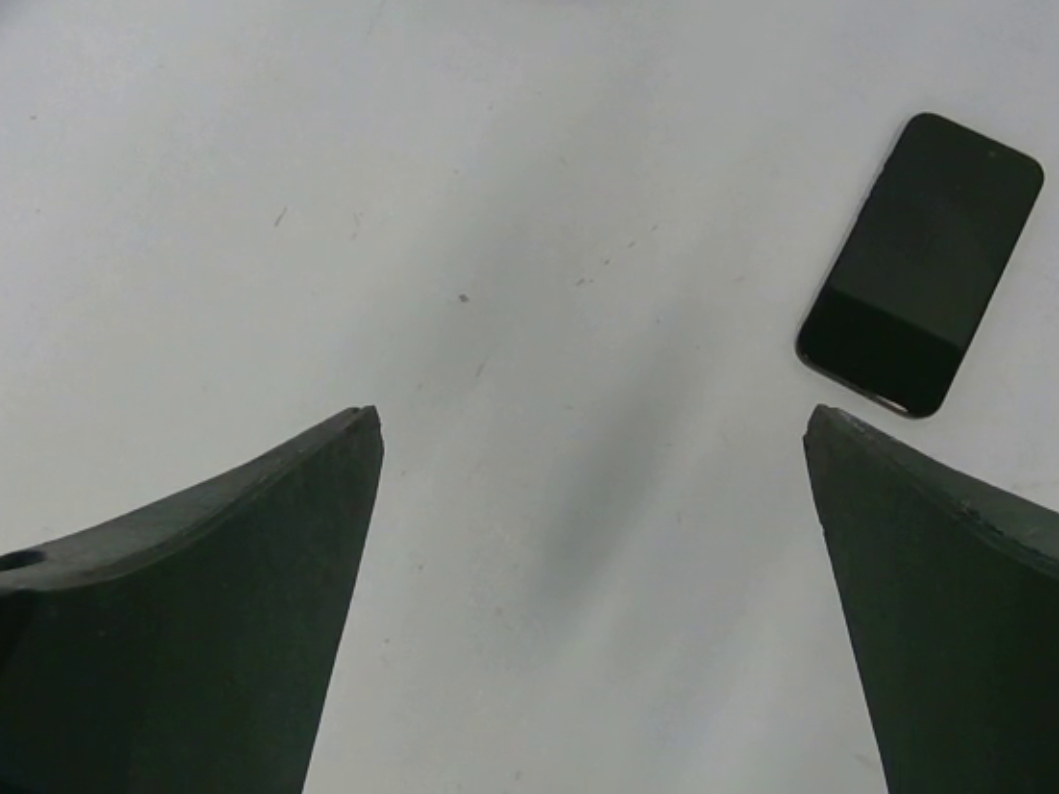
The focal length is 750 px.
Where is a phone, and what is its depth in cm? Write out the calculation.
Location: (898, 312)
Edge pixels: (851, 230), (990, 296)
Span in the image = sqrt((990 - 851)^2 + (296 - 230)^2) = 154 px
Physical span: about 7.1 cm
Distance = focal length * physical span / span in the image = 750 * 7.1 / 154 = 34.6 cm
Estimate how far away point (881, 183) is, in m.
0.369
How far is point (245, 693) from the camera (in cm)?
9.4
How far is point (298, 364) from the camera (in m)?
0.358
